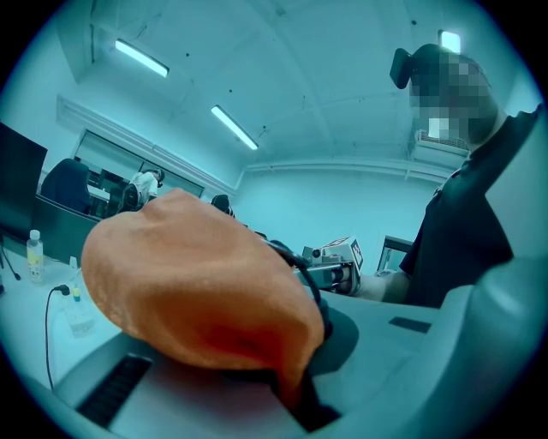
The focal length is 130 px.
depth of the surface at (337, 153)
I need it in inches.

93.5 inches.

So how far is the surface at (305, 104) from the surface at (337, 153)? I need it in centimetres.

117.1 centimetres.

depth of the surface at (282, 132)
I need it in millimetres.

2437 millimetres.

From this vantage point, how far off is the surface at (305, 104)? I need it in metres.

1.735 metres.

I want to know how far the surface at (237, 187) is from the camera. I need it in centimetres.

354.3 centimetres.

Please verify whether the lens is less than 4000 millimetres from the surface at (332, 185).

Yes.

